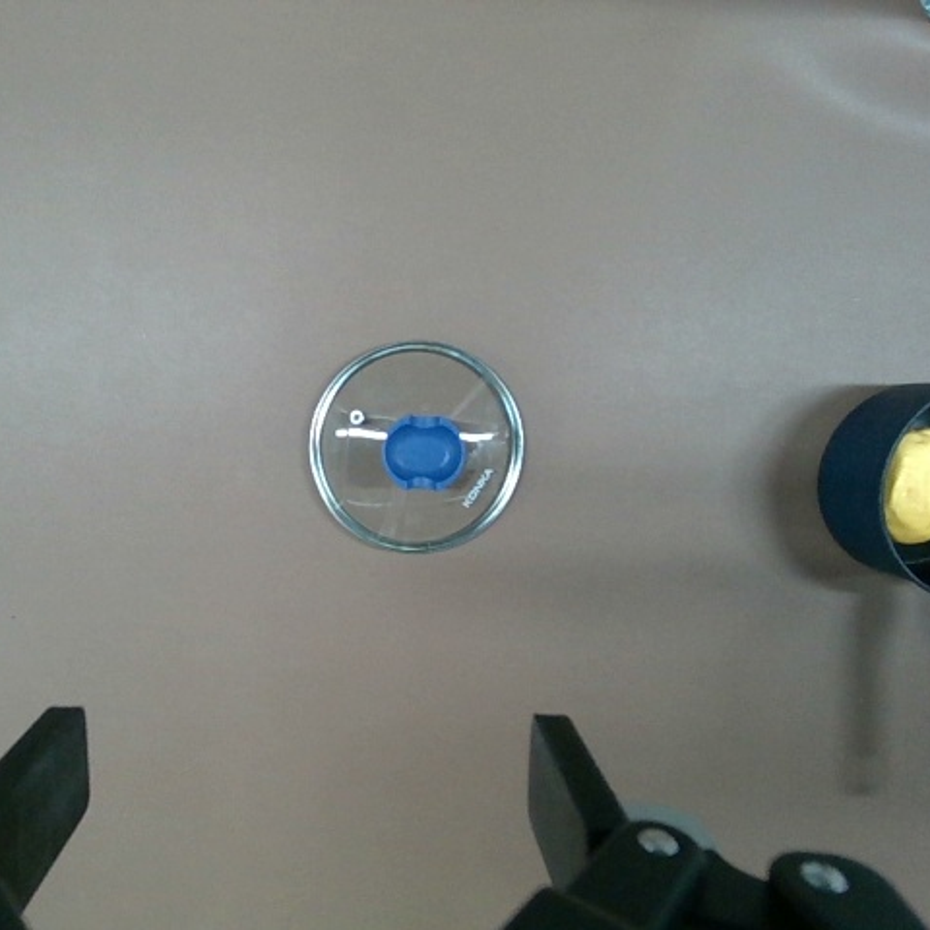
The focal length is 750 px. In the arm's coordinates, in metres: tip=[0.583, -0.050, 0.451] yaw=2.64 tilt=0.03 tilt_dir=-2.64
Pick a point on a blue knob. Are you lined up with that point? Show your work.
Blue knob: at (425, 454)
Spot straight below the gripper: (335, 516)
Error right in the picture ~ 0.069 m
Error up in the picture ~ 0.051 m
Picture right, in the arm's axes = (cos(yaw), sin(yaw)) = (cos(2.64), sin(2.64)) = (-0.877, 0.481)
Picture up, in the arm's axes = (-sin(yaw), cos(yaw)) = (-0.481, -0.877)
Move = error right * picture right + error up * picture up = 0.069 * (-0.877, 0.481) + 0.051 * (-0.481, -0.877) = (-0.085, -0.012) m
New position = tip + move = (0.583, -0.050) + (-0.085, -0.012) = (0.498, -0.062) m
Length of the move = sqrt((-0.085)**2 + (-0.012)**2) = 0.086 m
Lined up (within 0.02 m)? 0.086 >= 0.02, so no
